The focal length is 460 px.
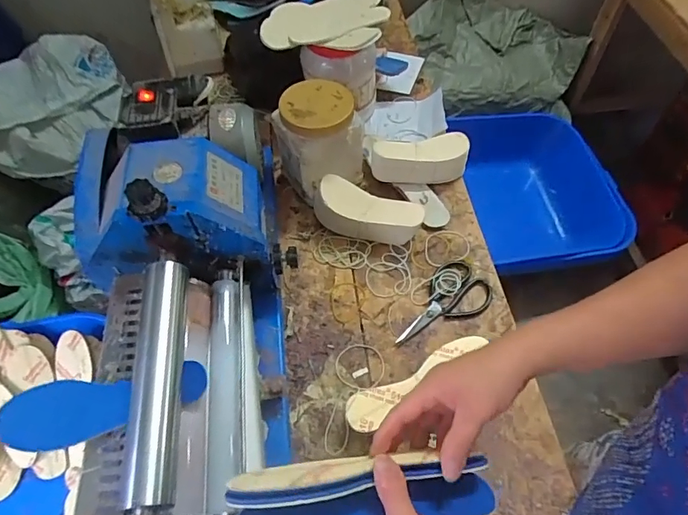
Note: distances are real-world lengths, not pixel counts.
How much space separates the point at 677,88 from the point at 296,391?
182.9 centimetres

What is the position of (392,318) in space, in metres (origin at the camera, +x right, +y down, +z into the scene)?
(0.074, 0.095, 0.717)

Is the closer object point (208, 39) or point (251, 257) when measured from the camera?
point (251, 257)

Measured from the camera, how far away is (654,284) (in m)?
0.375

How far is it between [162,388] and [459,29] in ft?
4.760

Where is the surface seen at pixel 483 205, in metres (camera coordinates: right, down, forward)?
(0.485, -0.182, 1.610)

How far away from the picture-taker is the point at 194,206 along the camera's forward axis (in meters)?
0.544

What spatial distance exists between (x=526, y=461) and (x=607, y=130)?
1.618m

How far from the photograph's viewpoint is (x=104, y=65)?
1.444 m

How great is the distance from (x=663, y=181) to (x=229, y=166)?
1.780 meters

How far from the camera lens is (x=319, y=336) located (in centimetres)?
71.2

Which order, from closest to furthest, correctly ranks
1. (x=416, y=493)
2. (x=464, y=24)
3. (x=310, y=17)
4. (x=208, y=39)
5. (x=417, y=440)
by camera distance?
(x=416, y=493)
(x=417, y=440)
(x=310, y=17)
(x=208, y=39)
(x=464, y=24)

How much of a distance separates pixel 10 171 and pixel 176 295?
3.725 feet

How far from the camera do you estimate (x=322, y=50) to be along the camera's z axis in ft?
2.652

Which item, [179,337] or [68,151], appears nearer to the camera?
[179,337]

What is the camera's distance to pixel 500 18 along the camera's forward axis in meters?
1.584

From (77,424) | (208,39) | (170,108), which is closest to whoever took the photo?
(77,424)

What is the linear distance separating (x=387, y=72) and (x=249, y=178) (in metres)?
0.471

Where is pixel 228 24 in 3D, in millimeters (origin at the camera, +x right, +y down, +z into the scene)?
(-286, -581, 1155)

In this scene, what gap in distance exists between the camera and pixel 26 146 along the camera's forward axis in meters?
1.293

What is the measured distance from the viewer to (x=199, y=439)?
513 mm

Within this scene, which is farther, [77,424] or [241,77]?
[241,77]

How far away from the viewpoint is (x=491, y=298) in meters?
0.739
